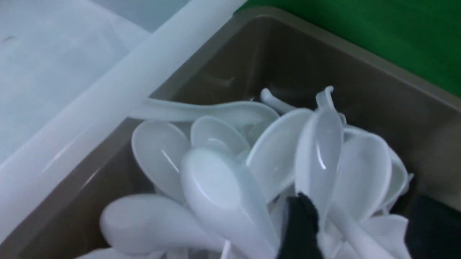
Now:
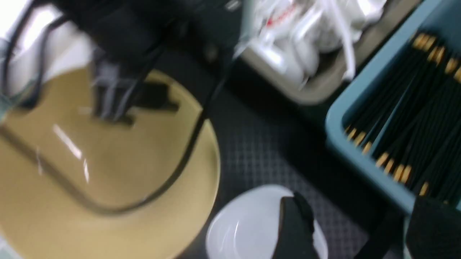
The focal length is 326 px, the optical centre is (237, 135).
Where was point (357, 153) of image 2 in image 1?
out of view
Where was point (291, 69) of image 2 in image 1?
out of view
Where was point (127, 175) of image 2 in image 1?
out of view
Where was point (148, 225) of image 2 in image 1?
out of view
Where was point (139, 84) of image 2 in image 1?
out of view
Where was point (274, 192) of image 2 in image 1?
out of view
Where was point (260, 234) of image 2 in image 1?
out of view
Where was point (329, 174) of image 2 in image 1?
out of view
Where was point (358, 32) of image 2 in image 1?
out of view
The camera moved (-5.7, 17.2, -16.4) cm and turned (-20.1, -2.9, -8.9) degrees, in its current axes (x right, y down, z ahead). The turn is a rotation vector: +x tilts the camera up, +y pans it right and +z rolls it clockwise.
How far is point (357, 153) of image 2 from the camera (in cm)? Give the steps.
Same point in image 1: out of view, so can't triangulate
Estimated depth ≈ 32.1 cm
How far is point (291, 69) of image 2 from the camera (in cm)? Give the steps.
Same point in image 1: out of view, so can't triangulate
Estimated depth ≈ 37.7 cm
